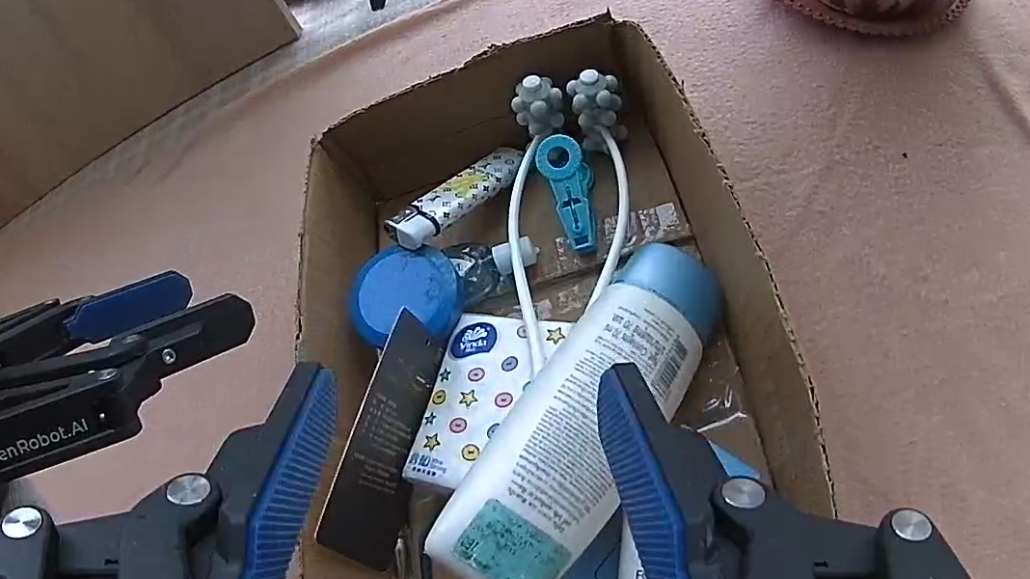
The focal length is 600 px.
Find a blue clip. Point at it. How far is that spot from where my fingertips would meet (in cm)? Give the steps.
Where the fingertips would meet: pixel (468, 386), depth: about 12.9 cm
Blue clip: pixel (568, 188), depth: about 26.0 cm
Ahead = object depth - fingertip depth = 26.0 - 12.9 = 13.1 cm
Right of the fingertips: about 4.5 cm
Down from the fingertips: about -5.1 cm
Distance = sqrt(ahead^2 + right^2 + down^2) = sqrt(13.1^2 + 4.5^2 + (-5.1)^2) = 14.8 cm
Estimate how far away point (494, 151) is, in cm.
31.1
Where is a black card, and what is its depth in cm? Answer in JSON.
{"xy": [380, 449], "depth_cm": 21.1}
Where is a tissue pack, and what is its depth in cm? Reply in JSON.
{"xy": [472, 400], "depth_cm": 22.0}
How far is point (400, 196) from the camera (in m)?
0.33
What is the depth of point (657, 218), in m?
0.26
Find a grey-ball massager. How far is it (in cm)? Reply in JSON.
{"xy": [596, 104], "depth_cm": 26.0}
